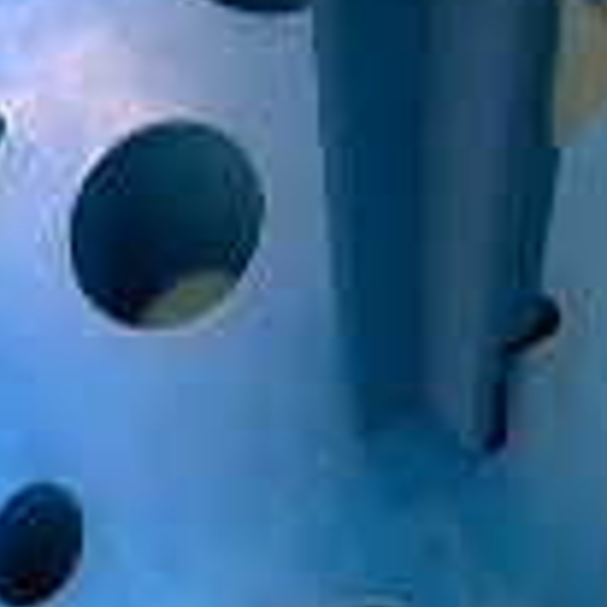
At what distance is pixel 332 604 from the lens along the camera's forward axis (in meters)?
0.175

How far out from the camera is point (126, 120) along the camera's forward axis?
0.225m

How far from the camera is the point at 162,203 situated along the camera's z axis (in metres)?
0.241

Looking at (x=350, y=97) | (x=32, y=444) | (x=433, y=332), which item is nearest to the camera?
(x=350, y=97)

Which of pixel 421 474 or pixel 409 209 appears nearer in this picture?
pixel 409 209

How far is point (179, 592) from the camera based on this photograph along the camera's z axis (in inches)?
7.05

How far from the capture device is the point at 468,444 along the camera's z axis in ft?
0.588

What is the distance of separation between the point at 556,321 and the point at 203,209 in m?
0.097

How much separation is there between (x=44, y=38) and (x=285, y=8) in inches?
2.78

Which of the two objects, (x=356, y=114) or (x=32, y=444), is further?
(x=32, y=444)

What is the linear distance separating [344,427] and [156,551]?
0.040m

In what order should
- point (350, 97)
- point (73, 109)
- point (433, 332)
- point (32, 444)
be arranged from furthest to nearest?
1. point (73, 109)
2. point (32, 444)
3. point (433, 332)
4. point (350, 97)

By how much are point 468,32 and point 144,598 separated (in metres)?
0.103

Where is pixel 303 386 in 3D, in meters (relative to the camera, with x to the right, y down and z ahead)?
(0.001, 0.013, 0.194)

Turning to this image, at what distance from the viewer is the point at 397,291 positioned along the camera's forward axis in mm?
159

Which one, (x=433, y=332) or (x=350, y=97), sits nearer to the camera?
(x=350, y=97)

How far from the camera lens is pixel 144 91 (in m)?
0.229

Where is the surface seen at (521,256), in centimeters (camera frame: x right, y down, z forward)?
(3.8, -0.6, 15.6)

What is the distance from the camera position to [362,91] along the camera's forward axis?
0.128 meters

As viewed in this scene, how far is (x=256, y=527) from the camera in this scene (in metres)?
0.183

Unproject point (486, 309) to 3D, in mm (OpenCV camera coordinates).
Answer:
(30, 1, 151)

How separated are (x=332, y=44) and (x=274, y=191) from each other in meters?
0.092

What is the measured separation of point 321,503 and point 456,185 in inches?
2.58
